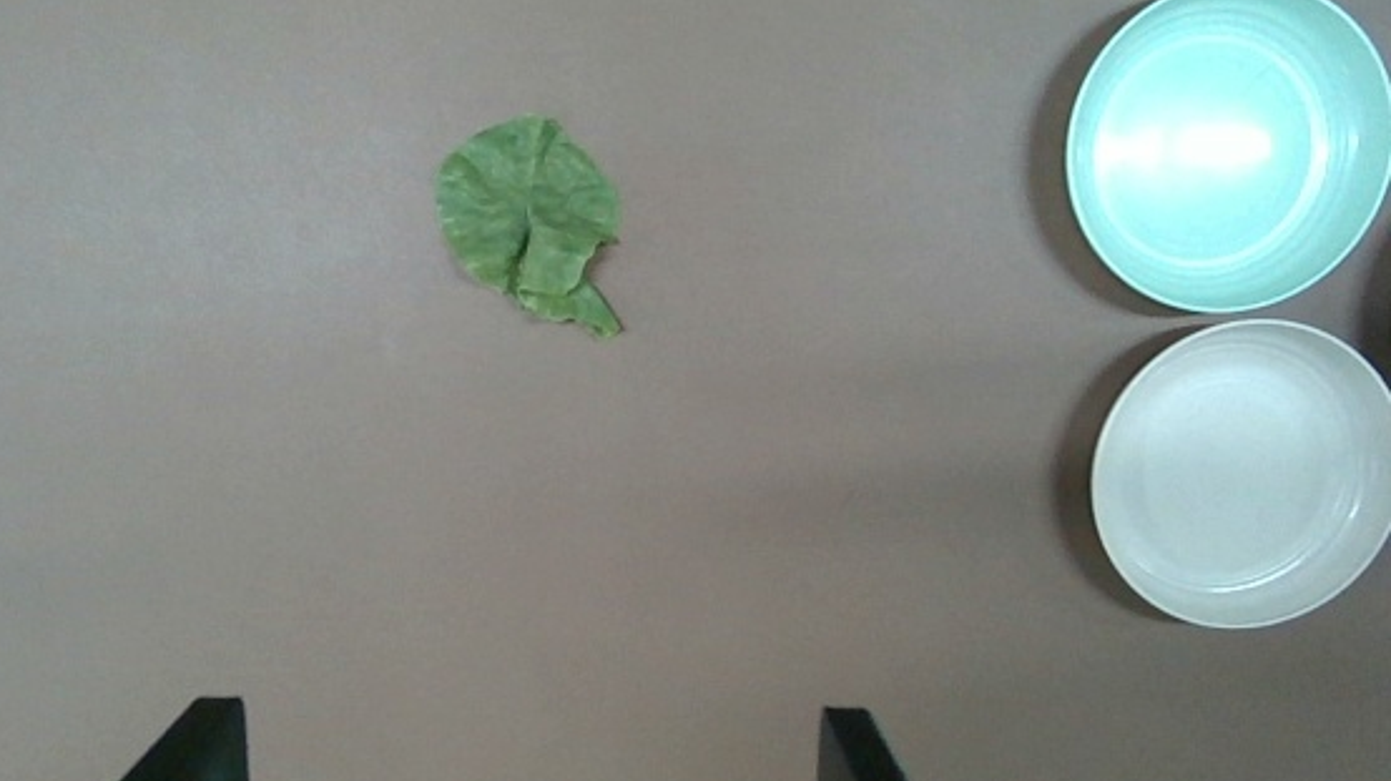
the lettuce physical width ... 11.0 centimeters
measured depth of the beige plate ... 62.5 centimeters
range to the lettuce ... 60.7 centimeters
